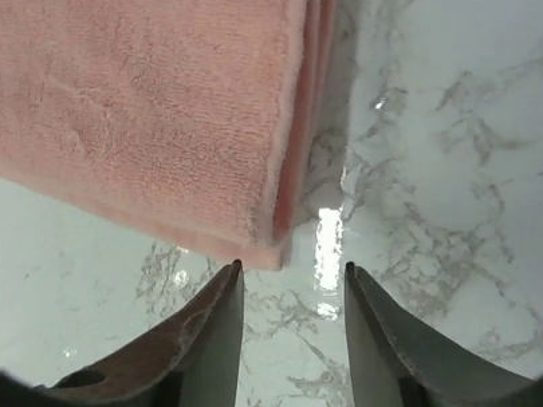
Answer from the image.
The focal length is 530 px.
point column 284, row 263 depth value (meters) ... 0.204
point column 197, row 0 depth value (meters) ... 0.171
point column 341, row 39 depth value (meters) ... 0.174
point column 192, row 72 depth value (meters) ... 0.177
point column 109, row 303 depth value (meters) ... 0.256
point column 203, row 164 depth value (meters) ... 0.176
